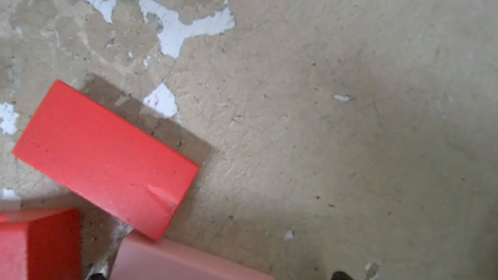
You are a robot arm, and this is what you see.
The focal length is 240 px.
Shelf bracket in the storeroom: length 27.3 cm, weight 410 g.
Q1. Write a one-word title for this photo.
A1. Blocks

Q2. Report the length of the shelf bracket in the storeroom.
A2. 27.3 cm

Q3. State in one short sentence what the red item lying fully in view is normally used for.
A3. It is normally used for stacking and building things.

Q4. The red brick @ (104, 159) is how far from the camera? (Unit: millimetres) Leave out the unit.
A4. 87

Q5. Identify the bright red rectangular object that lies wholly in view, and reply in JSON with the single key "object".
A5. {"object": "block"}

